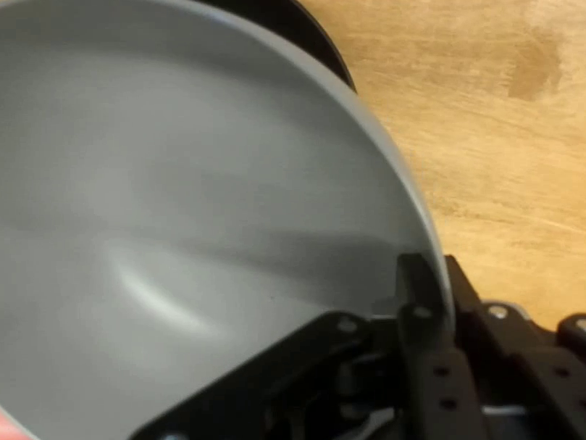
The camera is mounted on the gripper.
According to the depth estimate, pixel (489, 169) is 32 cm from the camera.
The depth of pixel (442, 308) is 13 cm.
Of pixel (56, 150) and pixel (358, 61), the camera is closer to pixel (56, 150).
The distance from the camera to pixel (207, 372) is 23 cm.
